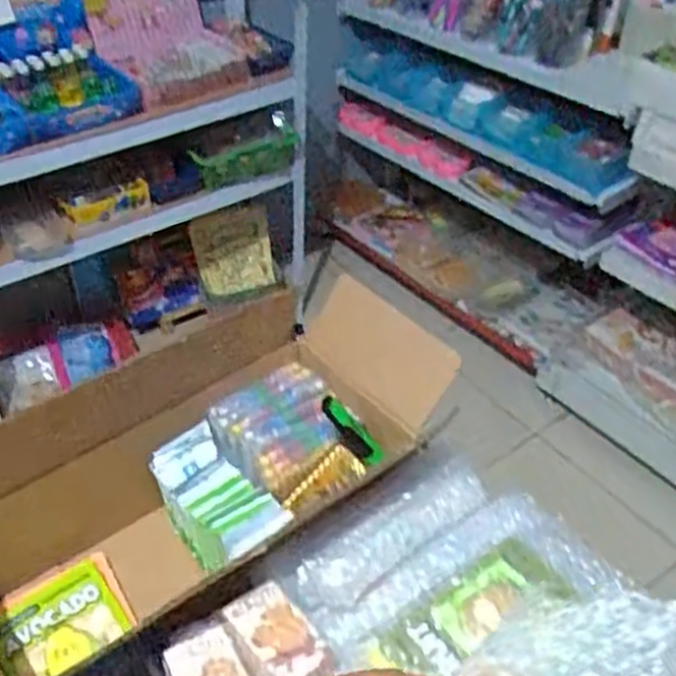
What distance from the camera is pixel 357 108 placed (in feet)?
7.441

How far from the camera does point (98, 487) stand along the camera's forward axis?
776 millimetres

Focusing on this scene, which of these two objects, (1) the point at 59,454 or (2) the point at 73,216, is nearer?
(1) the point at 59,454

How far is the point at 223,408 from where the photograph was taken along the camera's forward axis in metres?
0.797

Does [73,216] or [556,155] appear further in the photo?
[556,155]

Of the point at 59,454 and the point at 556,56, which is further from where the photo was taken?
the point at 556,56

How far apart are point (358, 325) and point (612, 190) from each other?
107.7cm

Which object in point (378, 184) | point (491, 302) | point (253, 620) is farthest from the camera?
point (378, 184)

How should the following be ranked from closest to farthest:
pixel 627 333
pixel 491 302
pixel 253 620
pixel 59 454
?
pixel 253 620 < pixel 59 454 < pixel 627 333 < pixel 491 302

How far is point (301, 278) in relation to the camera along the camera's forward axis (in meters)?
2.343

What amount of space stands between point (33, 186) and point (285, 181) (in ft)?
2.070

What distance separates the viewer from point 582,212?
1.787 meters

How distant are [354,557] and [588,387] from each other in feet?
4.495

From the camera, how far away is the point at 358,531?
25.70 inches

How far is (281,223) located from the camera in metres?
2.100

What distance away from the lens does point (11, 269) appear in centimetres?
156.7

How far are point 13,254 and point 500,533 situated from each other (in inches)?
48.53

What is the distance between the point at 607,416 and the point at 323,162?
43.48 inches

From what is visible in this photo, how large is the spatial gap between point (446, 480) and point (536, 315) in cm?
138.4

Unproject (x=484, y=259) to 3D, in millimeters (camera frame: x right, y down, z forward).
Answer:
(387, -210, 2085)

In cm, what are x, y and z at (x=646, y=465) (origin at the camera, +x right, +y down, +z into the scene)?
(67.7, 27.7, 181.1)

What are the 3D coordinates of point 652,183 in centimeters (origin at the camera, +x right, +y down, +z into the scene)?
(64.9, -32.3, 164.5)

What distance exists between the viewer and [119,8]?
1724 mm
